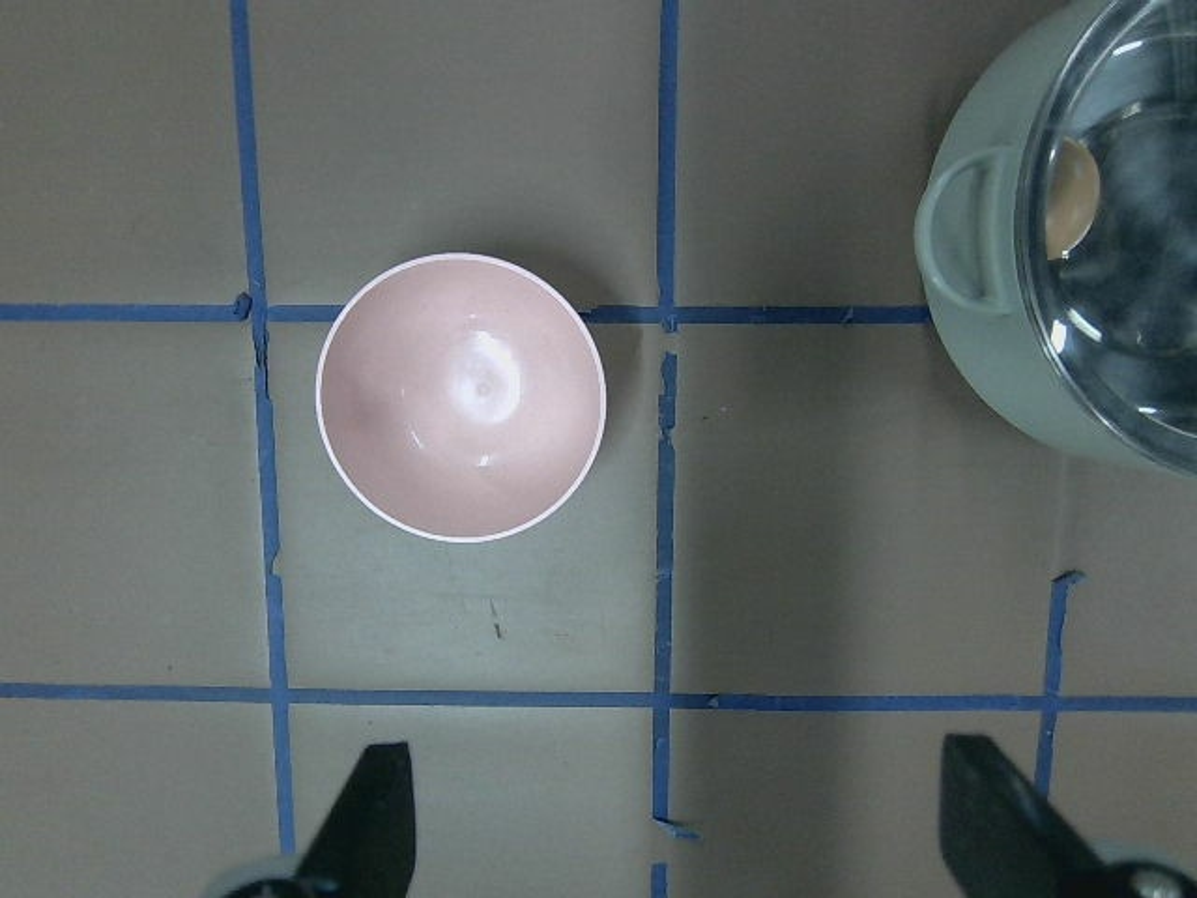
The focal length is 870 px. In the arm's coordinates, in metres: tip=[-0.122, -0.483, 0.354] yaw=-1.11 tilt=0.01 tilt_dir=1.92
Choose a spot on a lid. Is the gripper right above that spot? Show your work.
Lid: pixel (1108, 197)
Going straight down, the gripper lands at: (637, 480)
Gap right in the image ≈ 0.242 m
Gap up in the image ≈ 0.151 m
Image right, in the arm's axes = (cos(yaw), sin(yaw)) = (cos(-1.11), sin(-1.11)) = (0.445, -0.896)
Image up, in the arm's axes = (-sin(yaw), cos(yaw)) = (0.896, 0.445)
Move = gap right * image right + gap up * image up = 0.242 * (0.445, -0.896) + 0.151 * (0.896, 0.445) = (0.243, -0.150) m
Goal = tip + move = (-0.122, -0.483) + (0.243, -0.150) = (0.121, -0.633) m
Distance to move = sqrt(0.243^2 + (-0.150)^2) = 0.286 m
Lined up (within 0.02 m)? 0.286 >= 0.02, so no
